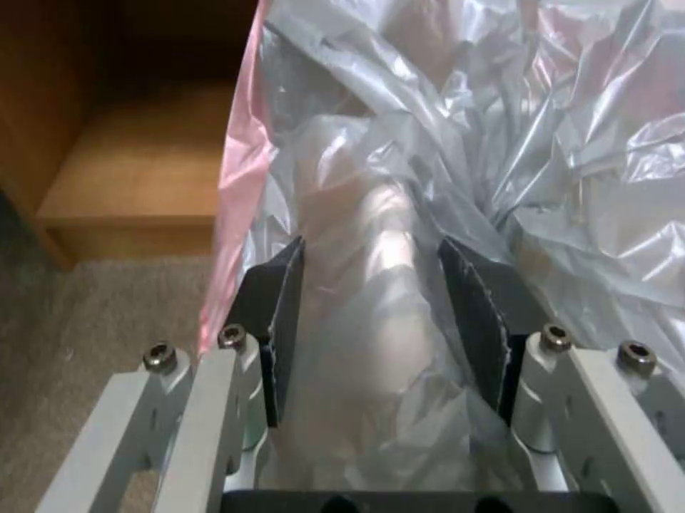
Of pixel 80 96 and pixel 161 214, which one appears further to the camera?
pixel 80 96

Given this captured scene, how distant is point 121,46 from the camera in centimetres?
51.1

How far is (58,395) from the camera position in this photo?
13.44 inches

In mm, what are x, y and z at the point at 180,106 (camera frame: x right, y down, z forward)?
(-216, -148, 457)

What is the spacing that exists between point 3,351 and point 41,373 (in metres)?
0.048

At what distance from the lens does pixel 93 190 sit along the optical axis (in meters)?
0.381

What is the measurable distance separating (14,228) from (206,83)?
27.2 centimetres

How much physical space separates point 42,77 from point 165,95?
12.9cm

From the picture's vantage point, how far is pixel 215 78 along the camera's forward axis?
1.607 ft

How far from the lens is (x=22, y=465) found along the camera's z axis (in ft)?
1.011

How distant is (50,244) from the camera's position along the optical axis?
0.380 metres

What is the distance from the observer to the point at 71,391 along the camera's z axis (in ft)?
1.128

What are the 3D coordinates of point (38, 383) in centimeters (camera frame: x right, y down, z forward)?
(-30.7, 9.7, 34.5)

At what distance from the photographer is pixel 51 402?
0.337 m

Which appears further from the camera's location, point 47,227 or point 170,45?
point 170,45

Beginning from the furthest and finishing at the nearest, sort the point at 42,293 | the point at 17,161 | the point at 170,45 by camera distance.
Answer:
1. the point at 170,45
2. the point at 42,293
3. the point at 17,161

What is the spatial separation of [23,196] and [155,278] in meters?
0.135

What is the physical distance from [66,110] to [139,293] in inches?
7.19

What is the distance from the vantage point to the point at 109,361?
36.0cm

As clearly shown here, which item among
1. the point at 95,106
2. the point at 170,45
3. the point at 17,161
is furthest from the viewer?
the point at 170,45

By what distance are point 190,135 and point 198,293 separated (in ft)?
0.493

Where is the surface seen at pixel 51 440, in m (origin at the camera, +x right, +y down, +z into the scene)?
(-0.272, 0.130, 0.320)

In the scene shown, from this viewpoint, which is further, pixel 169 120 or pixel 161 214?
pixel 169 120
